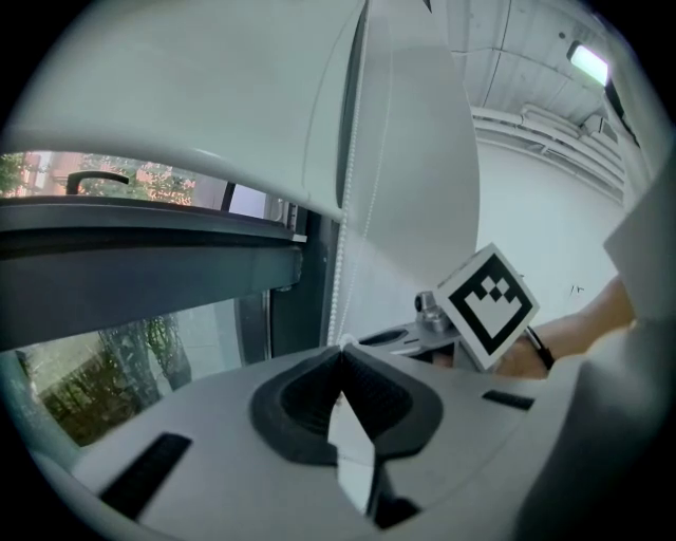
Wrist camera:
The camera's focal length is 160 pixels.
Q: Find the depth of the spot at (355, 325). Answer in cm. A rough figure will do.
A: about 29 centimeters
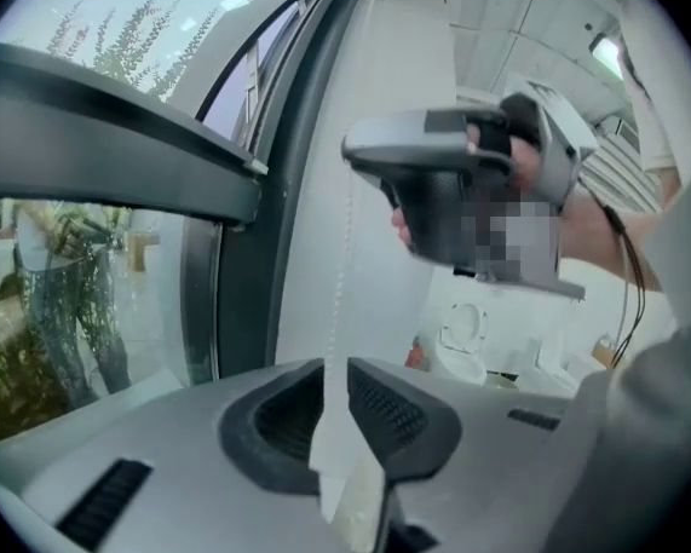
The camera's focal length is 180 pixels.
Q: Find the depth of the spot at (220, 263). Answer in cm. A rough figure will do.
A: about 30 centimeters
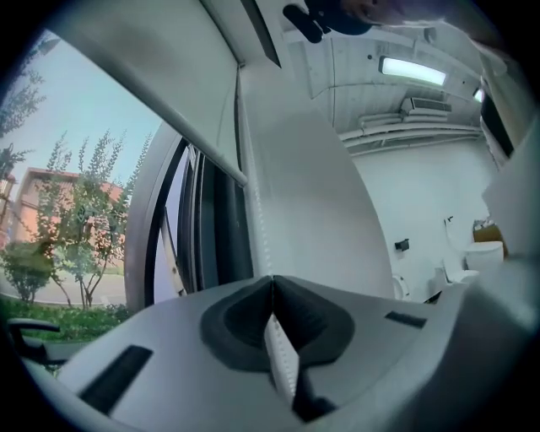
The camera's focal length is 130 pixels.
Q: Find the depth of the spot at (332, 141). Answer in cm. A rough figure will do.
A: about 22 centimeters
